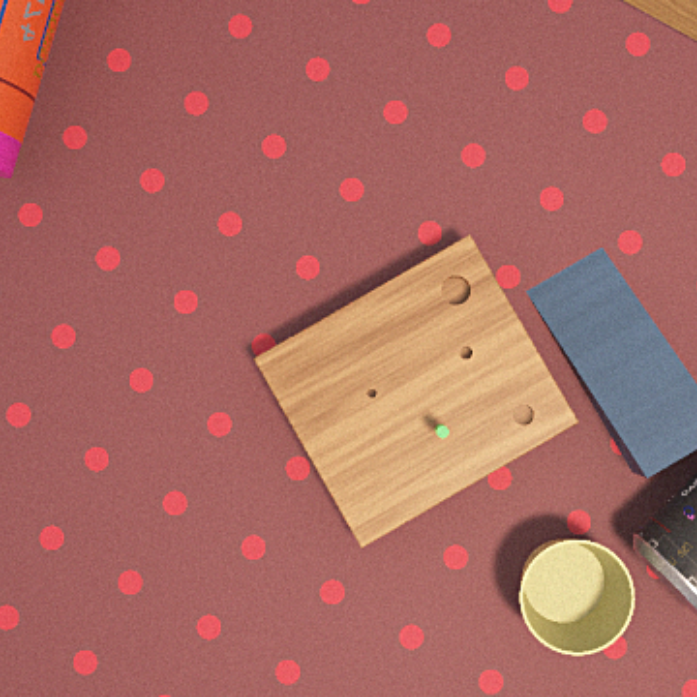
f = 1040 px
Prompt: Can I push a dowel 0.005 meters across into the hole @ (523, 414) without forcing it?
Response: yep

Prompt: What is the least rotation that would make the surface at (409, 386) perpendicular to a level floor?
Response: 90°

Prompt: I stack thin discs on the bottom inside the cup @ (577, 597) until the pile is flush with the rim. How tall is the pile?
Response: 0.034 meters

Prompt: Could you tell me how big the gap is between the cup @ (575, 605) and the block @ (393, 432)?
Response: 0.038 meters

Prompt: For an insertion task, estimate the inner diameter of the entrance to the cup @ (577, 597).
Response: 0.045 meters

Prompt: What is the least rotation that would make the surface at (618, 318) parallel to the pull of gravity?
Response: 73°

